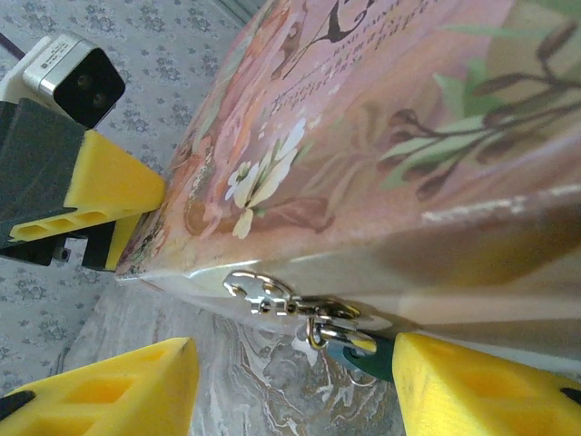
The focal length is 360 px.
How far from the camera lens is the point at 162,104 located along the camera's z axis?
0.659 metres

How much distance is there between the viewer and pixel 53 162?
12.8cm

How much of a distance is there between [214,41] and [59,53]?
0.558m

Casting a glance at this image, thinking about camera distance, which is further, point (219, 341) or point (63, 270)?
point (63, 270)

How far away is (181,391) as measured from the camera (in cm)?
8.2

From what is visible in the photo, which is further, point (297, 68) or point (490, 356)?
point (297, 68)

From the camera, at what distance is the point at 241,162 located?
3.95 inches

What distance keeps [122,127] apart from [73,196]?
1.892 ft

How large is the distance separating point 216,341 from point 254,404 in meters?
0.067

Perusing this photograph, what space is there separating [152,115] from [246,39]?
0.540 meters

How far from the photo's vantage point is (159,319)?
33.6cm

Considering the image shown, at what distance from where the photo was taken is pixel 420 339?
0.278 feet

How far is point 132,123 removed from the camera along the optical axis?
2.097 feet

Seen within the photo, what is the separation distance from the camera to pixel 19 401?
0.063 meters

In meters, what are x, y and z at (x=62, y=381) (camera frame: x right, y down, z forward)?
(-0.045, 0.032, 0.069)

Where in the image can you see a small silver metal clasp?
(272, 295)

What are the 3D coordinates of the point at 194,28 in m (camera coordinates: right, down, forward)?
(-0.183, -0.354, 0.659)

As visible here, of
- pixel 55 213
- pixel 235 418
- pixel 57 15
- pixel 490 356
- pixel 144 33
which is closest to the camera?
pixel 490 356
